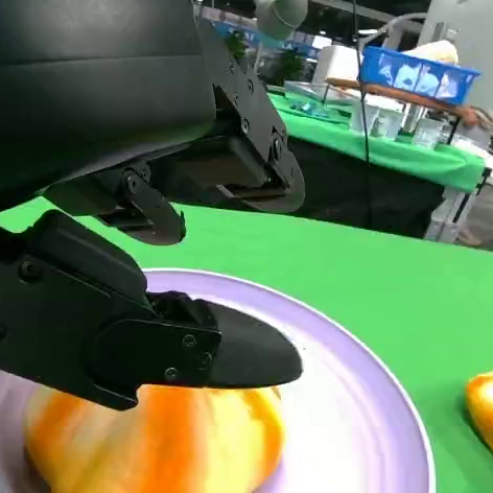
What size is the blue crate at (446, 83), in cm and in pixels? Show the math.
Actual span ≈ 22.0 cm
Edges: (363, 62), (469, 88)
Apparent span = sqrt((469 - 363)^2 + (88 - 62)^2) = 109 px
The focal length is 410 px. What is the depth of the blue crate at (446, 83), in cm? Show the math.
Depth = focal length * actual span / apparent span = 410 * 22.0 / 109 = 82.8 cm
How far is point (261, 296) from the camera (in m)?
0.278
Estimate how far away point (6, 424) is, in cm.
15.1
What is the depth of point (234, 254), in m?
0.373
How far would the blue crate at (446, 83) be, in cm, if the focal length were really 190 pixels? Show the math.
Depth = focal length * actual span / apparent span = 190 * 22.0 / 109 = 38.3 cm
